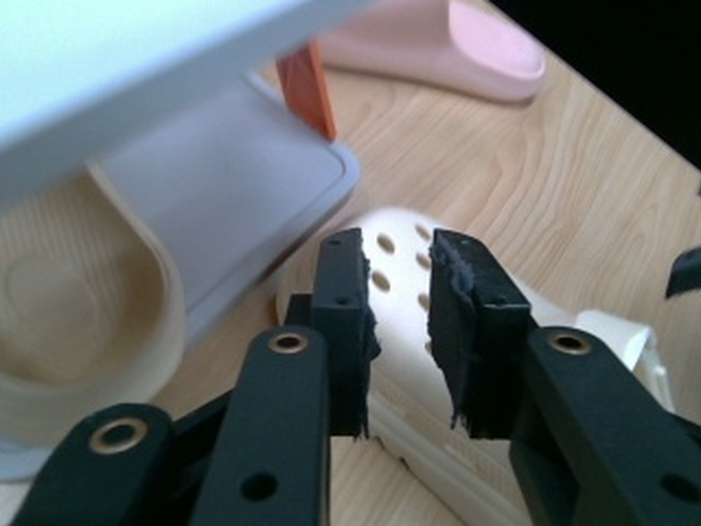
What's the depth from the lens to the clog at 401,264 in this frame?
It's about 0.206 metres away.
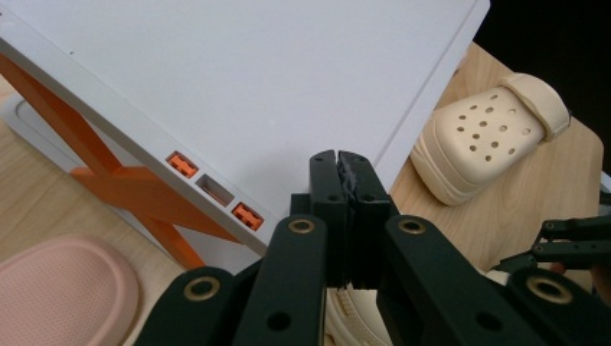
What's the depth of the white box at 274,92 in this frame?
It's about 0.127 metres away.
